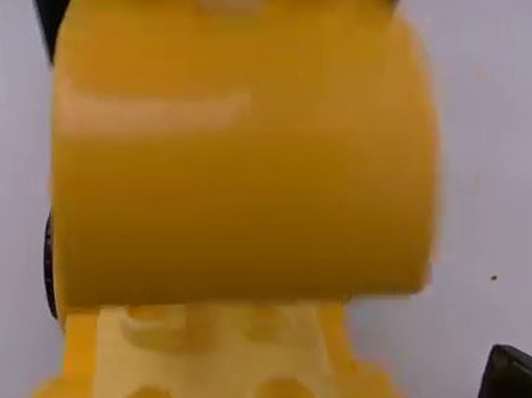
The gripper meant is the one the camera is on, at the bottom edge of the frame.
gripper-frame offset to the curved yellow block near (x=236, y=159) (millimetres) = right: 2, then up: 54, then back: 27
